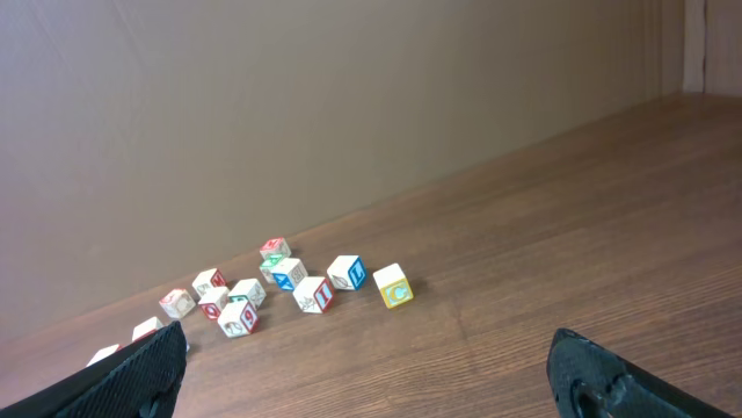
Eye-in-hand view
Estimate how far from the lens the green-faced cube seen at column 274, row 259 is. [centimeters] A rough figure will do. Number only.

52

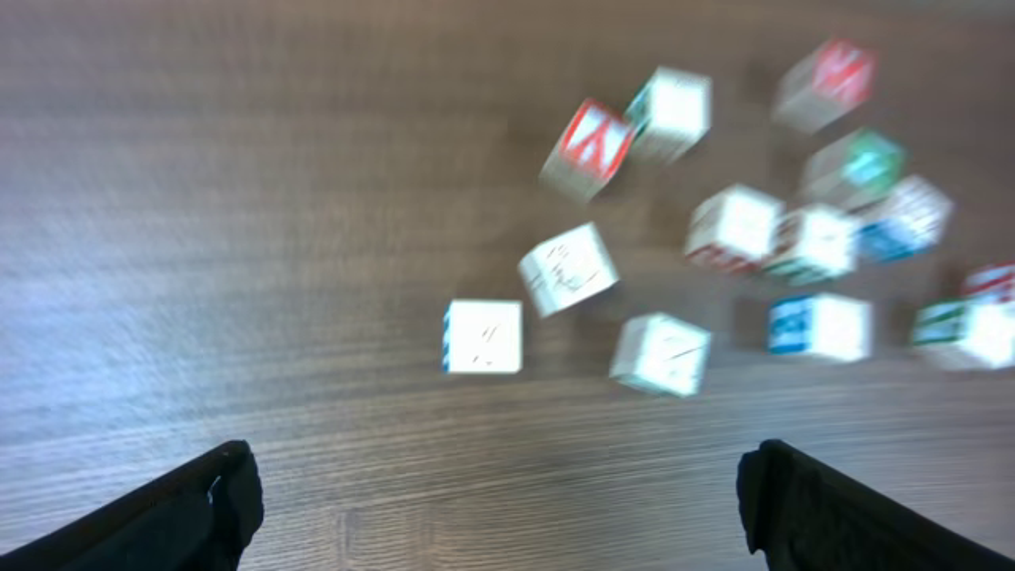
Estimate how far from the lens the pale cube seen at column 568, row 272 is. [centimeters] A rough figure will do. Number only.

23

